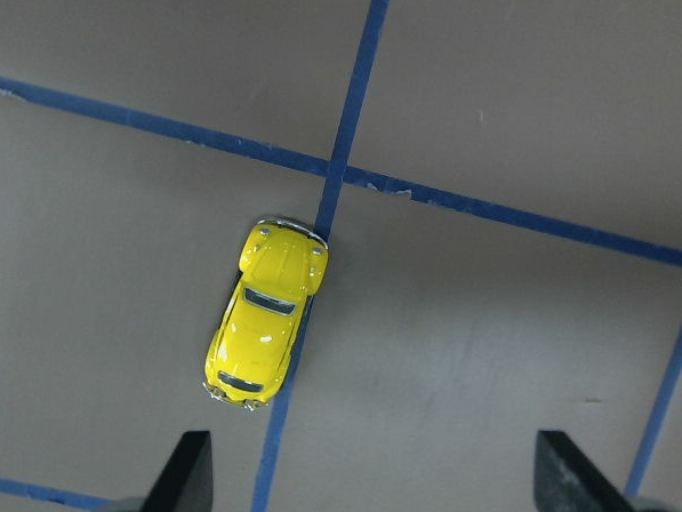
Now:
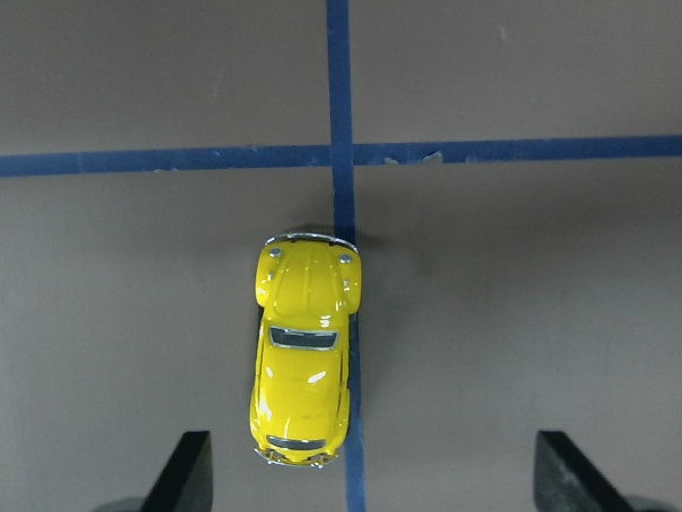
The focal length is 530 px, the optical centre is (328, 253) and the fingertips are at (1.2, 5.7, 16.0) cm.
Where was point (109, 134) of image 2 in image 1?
[159, 102]
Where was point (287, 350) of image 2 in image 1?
[254, 307]
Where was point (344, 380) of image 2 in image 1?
[290, 344]
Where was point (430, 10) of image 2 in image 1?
[432, 85]
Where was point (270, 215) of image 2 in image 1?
[266, 201]
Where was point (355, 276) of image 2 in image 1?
[321, 266]
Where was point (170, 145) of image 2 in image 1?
[205, 125]
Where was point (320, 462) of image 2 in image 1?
[252, 406]
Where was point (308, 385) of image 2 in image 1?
[263, 339]
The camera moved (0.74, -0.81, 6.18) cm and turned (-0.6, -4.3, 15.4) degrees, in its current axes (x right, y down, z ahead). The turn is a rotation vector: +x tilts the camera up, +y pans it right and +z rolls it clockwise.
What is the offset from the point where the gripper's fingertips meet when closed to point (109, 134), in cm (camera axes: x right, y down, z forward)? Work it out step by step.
Same point in image 1: (159, 102)
Lens distortion: small
Corrected for the turn = (159, 102) rotated by (0.6, 4.3, -15.4) degrees = (167, 144)
Shift in x = 167 - 109 = 58 px
Pixels from centre = 167 - 328 = -161 px
Depth = (focal length * move right - pixels from centre * move ahead) / shift = (530 * 0.74 - (-161) * 6.18) / 58 = (392.2 - (-994.98)) / 58 = 1387.18 / 58 = 23.9 cm
Right of the camera = (x - centre x) * depth / focal length = (109 - 328) * 23.9 / 530 = -9.9 cm
Down from the camera = (y - centre y) * depth / focal length = (134 - 253) * 23.9 / 530 = -5.4 cm
Offset = (right, down, depth) - fingertips = (-9.9, -5.4, 23.9) - (1.2, 5.7, 16.0) = (-11.1, -11.1, 7.9) cm
Between the fingers? no
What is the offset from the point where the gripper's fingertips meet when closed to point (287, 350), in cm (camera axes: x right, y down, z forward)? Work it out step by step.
Same point in image 1: (254, 307)
Lens distortion: small
Corrected for the turn = (254, 307) rotated by (0.6, 4.3, -15.4) degrees = (310, 313)
Shift in y = 313 - 350 = -37 px
Pixels from centre = 313 - 253 = 60 px
Depth = (focal length * move down - pixels from centre * move ahead) / shift = (530 * (-0.81) - 60 * 6.18) / (-37) = (-429.3 - 370.8) / (-37) = -800.1 / (-37) = 21.6 cm
Right of the camera = (x - centre x) * depth / focal length = (287 - 328) * 21.6 / 530 = -1.7 cm
Down from the camera = (y - centre y) * depth / focal length = (350 - 253) * 21.6 / 530 = 4.0 cm
Offset = (right, down, depth) - fingertips = (-1.7, 4.0, 21.6) - (1.2, 5.7, 16.0) = (-2.9, -1.7, 5.6) cm
Between the fingers? no
